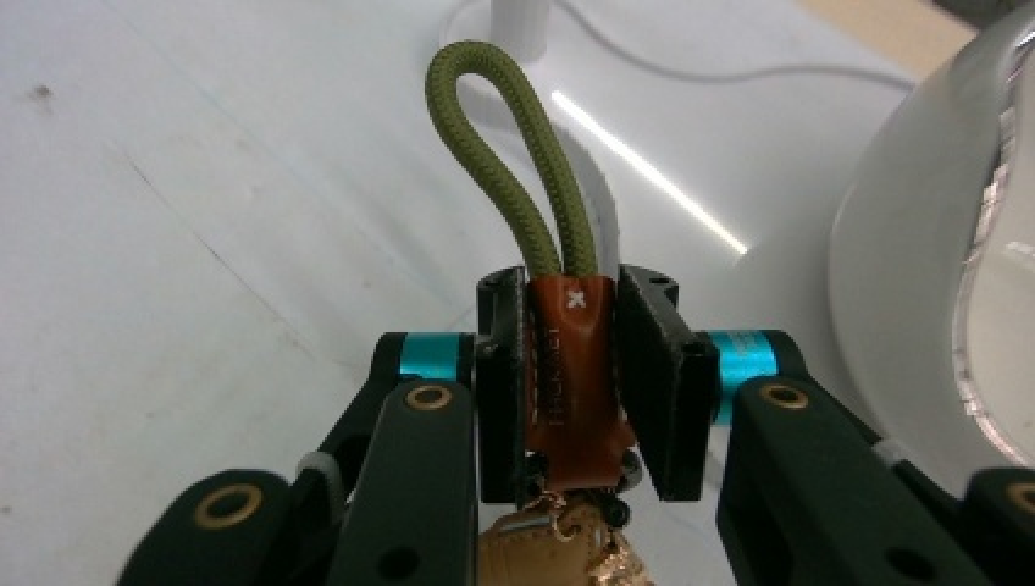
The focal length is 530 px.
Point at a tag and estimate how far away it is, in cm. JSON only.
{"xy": [577, 430], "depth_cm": 9.5}
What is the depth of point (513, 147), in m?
0.19
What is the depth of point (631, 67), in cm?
19.1
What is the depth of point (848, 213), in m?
0.12
